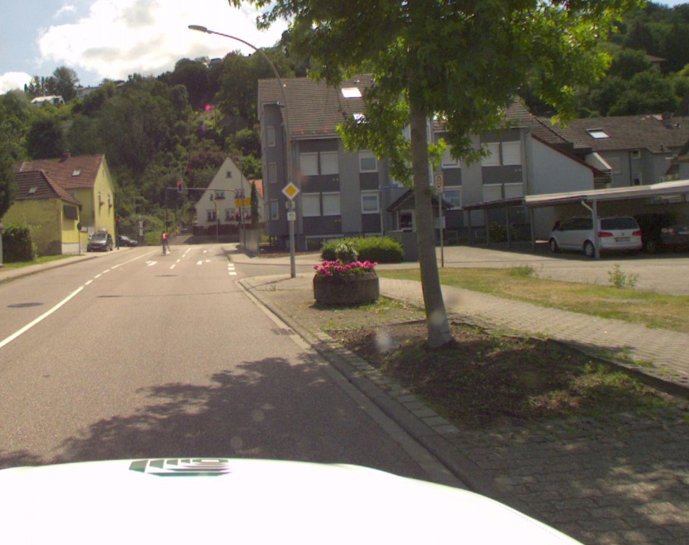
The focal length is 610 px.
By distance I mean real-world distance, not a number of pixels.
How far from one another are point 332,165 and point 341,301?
98.3 feet

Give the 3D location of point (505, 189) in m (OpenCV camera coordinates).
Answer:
(9.41, -5.32, 42.61)

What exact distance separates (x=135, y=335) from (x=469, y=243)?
33.3 metres

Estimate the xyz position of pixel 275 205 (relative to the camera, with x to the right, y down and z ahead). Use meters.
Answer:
(-5.25, -4.77, 44.30)

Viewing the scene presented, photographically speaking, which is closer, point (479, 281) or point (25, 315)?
point (25, 315)

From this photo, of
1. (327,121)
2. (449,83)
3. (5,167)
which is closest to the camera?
(449,83)

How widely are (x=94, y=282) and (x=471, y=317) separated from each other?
540 inches

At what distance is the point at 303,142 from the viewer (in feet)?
131

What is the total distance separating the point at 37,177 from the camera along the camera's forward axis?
4591 cm

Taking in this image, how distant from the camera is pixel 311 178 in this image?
40.2 m

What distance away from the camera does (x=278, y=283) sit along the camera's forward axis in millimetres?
16820

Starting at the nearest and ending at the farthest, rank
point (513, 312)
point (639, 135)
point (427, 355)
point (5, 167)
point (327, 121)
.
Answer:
point (427, 355) < point (513, 312) < point (5, 167) < point (327, 121) < point (639, 135)

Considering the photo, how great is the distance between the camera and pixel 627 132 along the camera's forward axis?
6289 centimetres

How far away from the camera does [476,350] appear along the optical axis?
7.08 meters

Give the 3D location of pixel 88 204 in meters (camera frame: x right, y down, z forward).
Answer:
(-24.61, -6.34, 54.56)

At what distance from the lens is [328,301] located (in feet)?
38.0

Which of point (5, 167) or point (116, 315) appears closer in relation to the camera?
point (116, 315)

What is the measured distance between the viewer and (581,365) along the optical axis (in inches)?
254

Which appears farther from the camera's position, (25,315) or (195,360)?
(25,315)

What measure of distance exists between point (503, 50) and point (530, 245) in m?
30.5

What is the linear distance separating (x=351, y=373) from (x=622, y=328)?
3583mm

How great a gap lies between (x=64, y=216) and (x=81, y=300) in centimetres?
3566

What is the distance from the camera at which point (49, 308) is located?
39.3 ft
